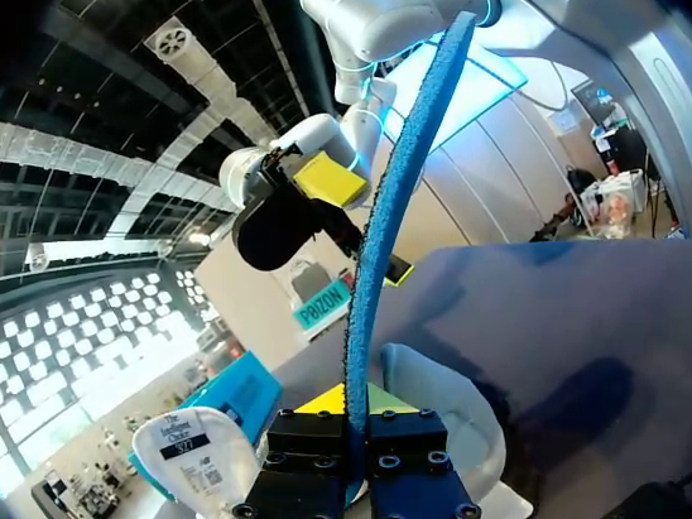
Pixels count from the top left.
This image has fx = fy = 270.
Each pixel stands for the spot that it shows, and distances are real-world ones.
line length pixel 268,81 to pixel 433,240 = 459 centimeters
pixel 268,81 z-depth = 424 centimeters
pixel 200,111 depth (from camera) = 378 centimeters
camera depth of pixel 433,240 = 206 centimeters
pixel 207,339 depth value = 387 centimeters
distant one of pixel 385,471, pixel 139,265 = Pixel 139,265
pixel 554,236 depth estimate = 186 centimeters
